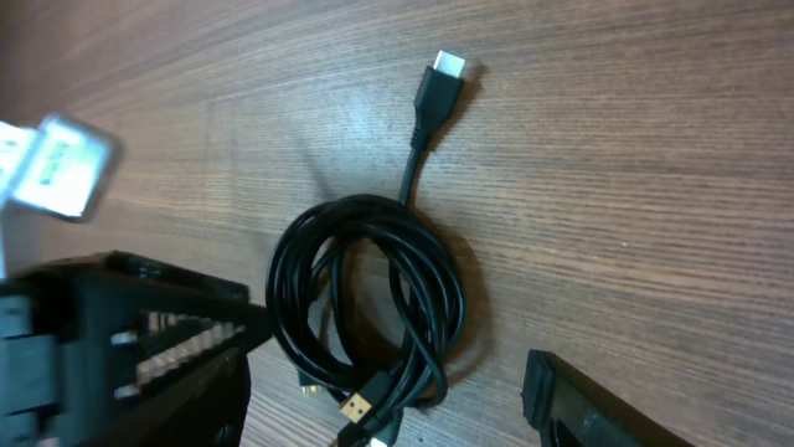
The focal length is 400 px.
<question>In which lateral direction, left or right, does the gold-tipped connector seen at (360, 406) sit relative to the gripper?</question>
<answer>Left for the gold-tipped connector seen at (360, 406).</answer>
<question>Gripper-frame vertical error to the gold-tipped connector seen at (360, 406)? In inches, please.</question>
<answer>Offset is 4 inches down.</answer>
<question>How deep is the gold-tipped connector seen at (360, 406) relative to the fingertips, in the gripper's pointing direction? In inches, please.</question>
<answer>That'd be 3 inches.</answer>
